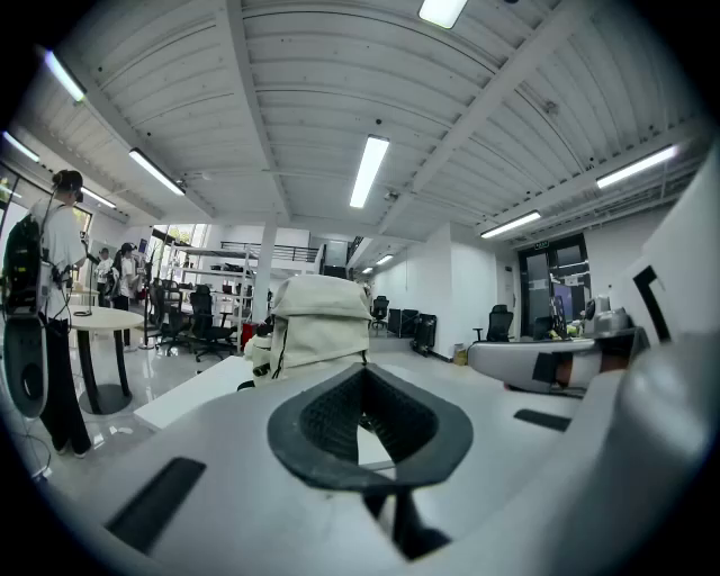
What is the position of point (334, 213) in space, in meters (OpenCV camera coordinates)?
(-0.575, -1.483, 3.390)

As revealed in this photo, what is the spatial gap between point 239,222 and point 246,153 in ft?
6.12

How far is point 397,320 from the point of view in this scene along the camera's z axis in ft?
13.15

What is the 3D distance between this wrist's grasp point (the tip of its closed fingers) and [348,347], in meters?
0.38

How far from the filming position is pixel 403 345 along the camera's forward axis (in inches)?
146.14

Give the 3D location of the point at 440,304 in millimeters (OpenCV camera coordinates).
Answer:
(1646, 438, 3362)

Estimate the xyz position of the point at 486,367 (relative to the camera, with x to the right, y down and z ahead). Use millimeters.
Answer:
(101, 68, 111)

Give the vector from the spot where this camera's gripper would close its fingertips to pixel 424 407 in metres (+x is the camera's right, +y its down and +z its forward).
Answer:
(0.018, -0.002, -0.051)

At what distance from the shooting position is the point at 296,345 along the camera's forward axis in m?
0.41

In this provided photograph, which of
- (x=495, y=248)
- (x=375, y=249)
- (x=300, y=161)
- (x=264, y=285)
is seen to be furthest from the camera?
(x=375, y=249)

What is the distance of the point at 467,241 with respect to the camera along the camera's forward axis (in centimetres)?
334.7

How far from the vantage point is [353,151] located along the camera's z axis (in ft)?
5.83

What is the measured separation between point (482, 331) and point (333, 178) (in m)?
4.07

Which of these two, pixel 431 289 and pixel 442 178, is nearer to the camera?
pixel 442 178

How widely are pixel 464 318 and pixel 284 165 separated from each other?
4.12 meters

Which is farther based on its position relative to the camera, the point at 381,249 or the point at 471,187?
the point at 381,249

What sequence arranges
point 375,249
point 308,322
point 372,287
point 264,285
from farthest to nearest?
point 372,287 → point 375,249 → point 264,285 → point 308,322

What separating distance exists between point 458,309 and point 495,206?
212.1cm

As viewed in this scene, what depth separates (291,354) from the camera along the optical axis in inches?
15.66

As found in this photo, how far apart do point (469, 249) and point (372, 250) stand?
2.60 m

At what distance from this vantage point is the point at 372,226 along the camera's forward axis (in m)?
3.86

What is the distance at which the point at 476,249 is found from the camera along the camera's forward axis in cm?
339.3

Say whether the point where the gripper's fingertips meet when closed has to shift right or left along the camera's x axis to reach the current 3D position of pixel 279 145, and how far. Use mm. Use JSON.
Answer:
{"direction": "left", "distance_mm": 1019}

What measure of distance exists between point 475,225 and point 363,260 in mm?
3231

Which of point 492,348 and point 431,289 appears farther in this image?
point 431,289

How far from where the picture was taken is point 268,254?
10.476ft

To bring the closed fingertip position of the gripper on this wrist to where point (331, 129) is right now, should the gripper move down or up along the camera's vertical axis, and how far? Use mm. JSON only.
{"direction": "up", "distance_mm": 1729}
